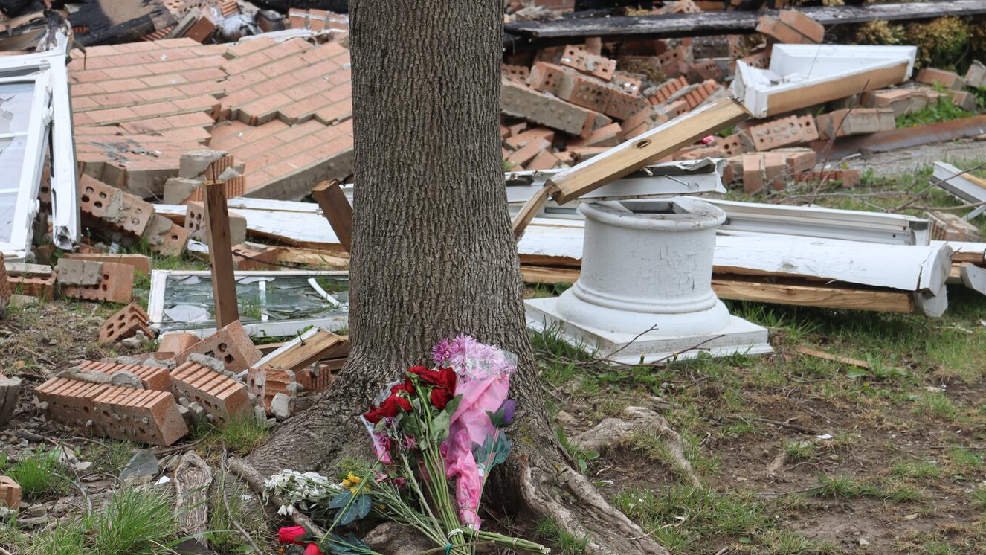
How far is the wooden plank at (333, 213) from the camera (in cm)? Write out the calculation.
Edges: (316, 185), (350, 250)
True span ≈ 31.1 cm
Apparent span = √((350 - 316)² + (250 - 185)²) = 73 px
Focal length ≈ 1060 px
Depth = focal length × true span / apparent span = 1060 × 31.1 / 73 = 451.6 cm
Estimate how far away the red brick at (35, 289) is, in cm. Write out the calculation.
Edges: (10, 289), (56, 287)
True span ≈ 26.6 cm
Apparent span = √((56 - 10)² + (289 - 287)²) = 46 px
Depth = focal length × true span / apparent span = 1060 × 26.6 / 46 = 613.0 cm
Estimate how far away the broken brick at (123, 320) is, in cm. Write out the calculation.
Edges: (99, 332), (153, 332)
True span ≈ 28.7 cm
Apparent span = 153 - 99 = 54 px
Depth = focal length × true span / apparent span = 1060 × 28.7 / 54 = 563.4 cm
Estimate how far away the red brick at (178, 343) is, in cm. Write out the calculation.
Edges: (159, 339), (200, 339)
True span ≈ 19.8 cm
Apparent span = 200 - 159 = 41 px
Depth = focal length × true span / apparent span = 1060 × 19.8 / 41 = 511.9 cm
